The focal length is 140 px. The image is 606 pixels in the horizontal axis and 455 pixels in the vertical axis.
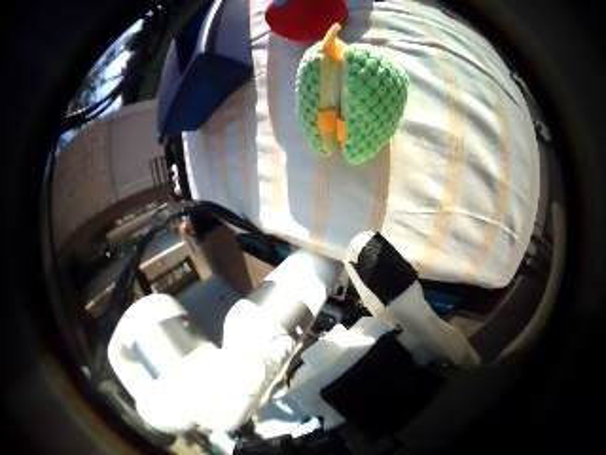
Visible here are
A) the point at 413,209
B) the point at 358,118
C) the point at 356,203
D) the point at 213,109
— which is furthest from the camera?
the point at 213,109

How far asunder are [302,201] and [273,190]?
0.047 meters

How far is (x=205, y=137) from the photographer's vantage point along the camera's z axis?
0.238 m

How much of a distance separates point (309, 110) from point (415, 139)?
9.1cm

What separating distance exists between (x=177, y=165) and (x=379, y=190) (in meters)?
0.645

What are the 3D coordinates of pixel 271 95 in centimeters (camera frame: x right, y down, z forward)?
(-3.7, -15.8, 13.7)

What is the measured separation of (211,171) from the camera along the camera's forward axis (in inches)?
10.54

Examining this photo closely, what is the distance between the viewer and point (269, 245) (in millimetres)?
306

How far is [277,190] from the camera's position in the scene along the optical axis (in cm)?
19.1

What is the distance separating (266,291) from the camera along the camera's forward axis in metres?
0.168

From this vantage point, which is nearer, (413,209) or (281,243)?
(413,209)

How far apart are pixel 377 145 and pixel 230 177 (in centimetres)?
24.0

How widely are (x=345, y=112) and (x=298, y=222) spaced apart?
140 mm

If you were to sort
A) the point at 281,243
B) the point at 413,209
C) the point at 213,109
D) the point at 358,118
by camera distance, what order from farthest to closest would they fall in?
the point at 281,243 > the point at 213,109 > the point at 413,209 > the point at 358,118

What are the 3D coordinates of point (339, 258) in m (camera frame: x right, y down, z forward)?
(0.053, 0.048, 0.193)

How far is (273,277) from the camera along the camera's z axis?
0.632 feet

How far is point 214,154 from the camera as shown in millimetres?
240

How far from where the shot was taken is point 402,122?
0.088 m

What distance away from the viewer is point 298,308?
6.17 inches

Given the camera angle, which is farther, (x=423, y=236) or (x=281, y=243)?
(x=281, y=243)

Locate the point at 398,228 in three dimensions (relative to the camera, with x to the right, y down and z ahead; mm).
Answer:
(96, 4, 126)

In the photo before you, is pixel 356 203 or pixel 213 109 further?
pixel 213 109

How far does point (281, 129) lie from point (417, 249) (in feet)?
0.660
